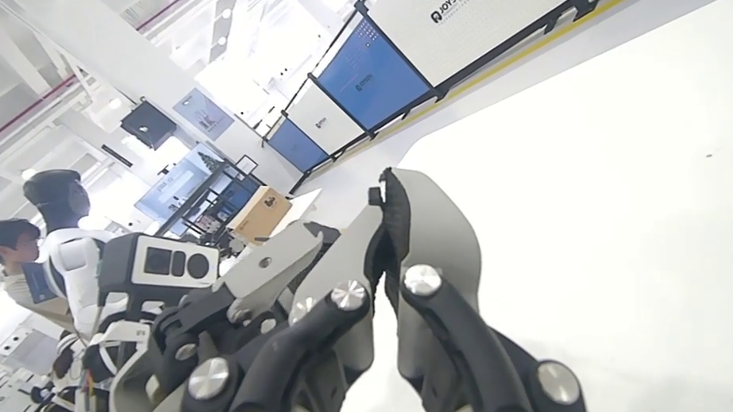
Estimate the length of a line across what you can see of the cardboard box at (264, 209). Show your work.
True size ≈ 25.3 cm
Edges: (243, 237), (277, 192)
Size in pixels = sqrt((277 - 243)^2 + (237 - 192)^2) = 56 px
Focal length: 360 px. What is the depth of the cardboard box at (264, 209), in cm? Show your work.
Depth = focal length * true size / size in pixels = 360 * 25.3 / 56 = 162.6 cm
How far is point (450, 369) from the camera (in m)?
0.075
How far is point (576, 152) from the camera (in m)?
0.352
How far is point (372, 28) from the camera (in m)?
2.716
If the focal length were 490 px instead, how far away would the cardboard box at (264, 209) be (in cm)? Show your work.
Depth = focal length * true size / size in pixels = 490 * 25.3 / 56 = 221.4 cm
